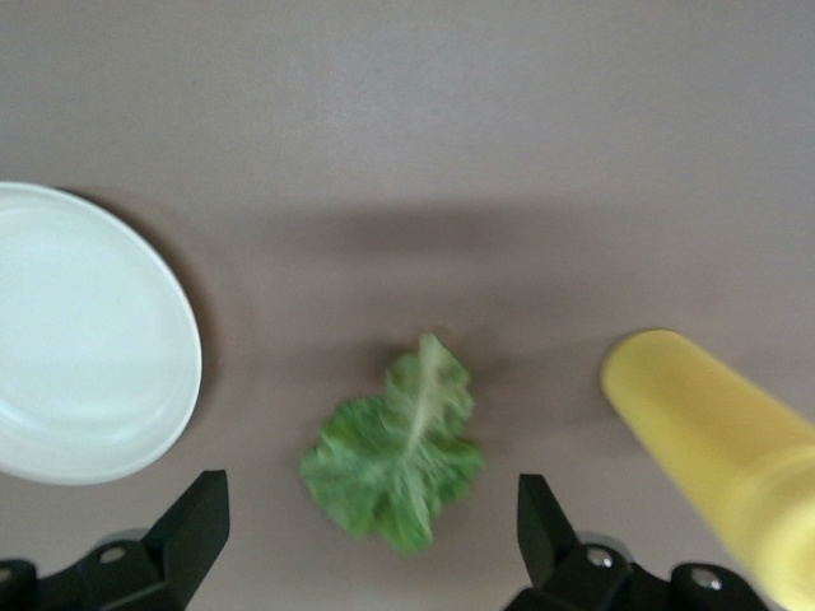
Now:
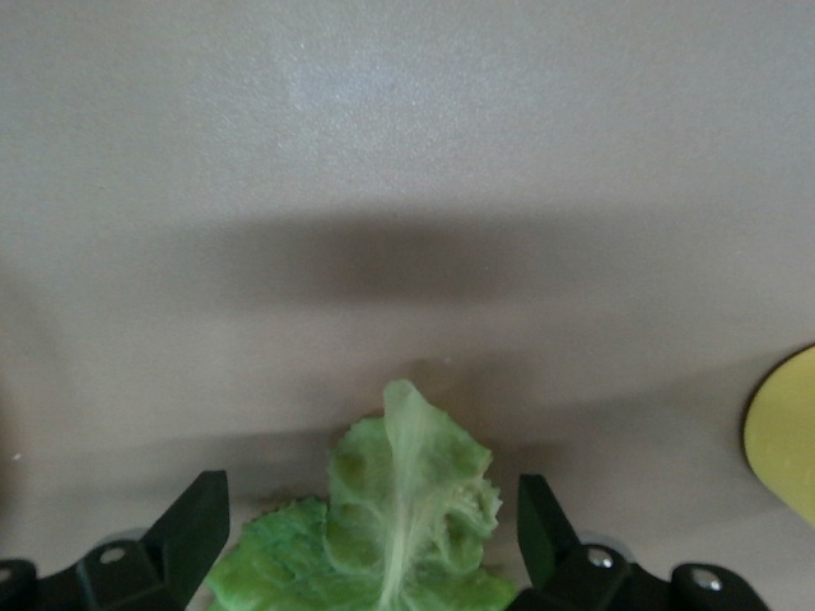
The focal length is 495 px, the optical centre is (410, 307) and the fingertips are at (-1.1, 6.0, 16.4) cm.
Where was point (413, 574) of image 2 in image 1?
[425, 435]
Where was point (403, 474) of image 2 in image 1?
[425, 380]
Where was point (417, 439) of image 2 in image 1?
[434, 363]
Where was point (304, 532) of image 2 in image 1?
[369, 414]
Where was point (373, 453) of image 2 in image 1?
[411, 371]
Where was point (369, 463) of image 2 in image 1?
[408, 376]
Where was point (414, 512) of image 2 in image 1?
[429, 401]
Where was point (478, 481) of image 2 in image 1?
[462, 389]
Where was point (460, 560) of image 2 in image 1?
[450, 430]
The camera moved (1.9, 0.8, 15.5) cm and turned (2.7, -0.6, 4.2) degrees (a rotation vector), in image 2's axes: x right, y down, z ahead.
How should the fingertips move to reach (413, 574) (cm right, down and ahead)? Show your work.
In image 1: (425, 435)
Lens distortion: small
Without the rotation = (425, 435) rotated by (-2.7, 0.6, -4.2) degrees = (441, 459)
Shift in y = 459 - 574 = -115 px
Pixels from centre = 459 - 307 = 152 px
Depth = (focal length * move down - pixels from centre * move ahead) / shift = (495 * 0.8 - 152 * 15.5) / (-115) = (396 - 2356) / (-115) = -1960 / (-115) = 17.0 cm
Right of the camera = (x - centre x) * depth / focal length = (413 - 410) * 17.0 / 495 = 0.1 cm
Down from the camera = (y - centre y) * depth / focal length = (574 - 307) * 17.0 / 495 = 9.2 cm
Offset = (right, down, depth) - fingertips = (0.1, 9.2, 17.0) - (-1.1, 6.0, 16.4) = (1.2, 3.2, 0.6) cm
Would the fingertips close on that exact spot? no
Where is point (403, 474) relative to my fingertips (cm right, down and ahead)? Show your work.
In image 1: (425, 380)
Lens distortion: small
Without the rotation = (425, 380) rotated by (-2.7, 0.6, -4.2) degrees = (437, 403)
Shift in y = 403 - 474 = -71 px
Pixels from centre = 403 - 307 = 96 px
Depth = (focal length * move down - pixels from centre * move ahead) / shift = (495 * 0.8 - 96 * 15.5) / (-71) = (396 - 1488) / (-71) = -1092 / (-71) = 15.4 cm
Right of the camera = (x - centre x) * depth / focal length = (403 - 410) * 15.4 / 495 = -0.2 cm
Down from the camera = (y - centre y) * depth / focal length = (474 - 307) * 15.4 / 495 = 5.2 cm
Offset = (right, down, depth) - fingertips = (-0.2, 5.2, 15.4) - (-1.1, 6.0, 16.4) = (0.9, -0.8, -1.0) cm
Would the fingertips close on that exact spot? yes
